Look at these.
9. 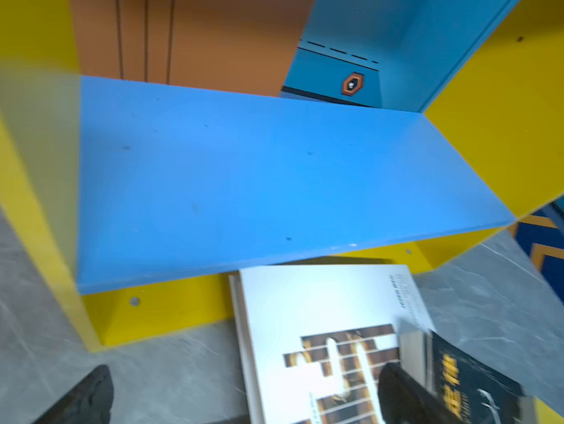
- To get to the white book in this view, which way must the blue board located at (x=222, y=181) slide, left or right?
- right
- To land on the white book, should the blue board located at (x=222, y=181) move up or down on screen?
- down
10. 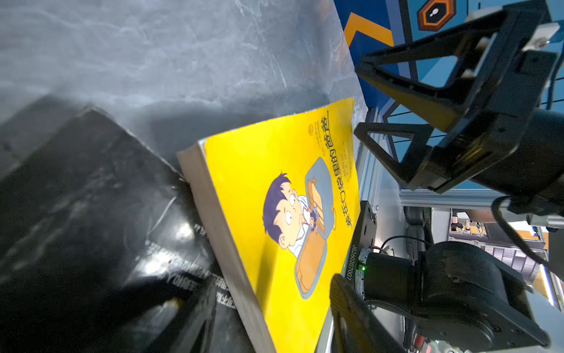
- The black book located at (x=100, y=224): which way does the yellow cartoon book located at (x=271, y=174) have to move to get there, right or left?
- left
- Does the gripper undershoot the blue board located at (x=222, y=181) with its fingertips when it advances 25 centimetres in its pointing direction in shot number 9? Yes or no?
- no
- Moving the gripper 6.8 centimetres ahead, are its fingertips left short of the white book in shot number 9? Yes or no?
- yes
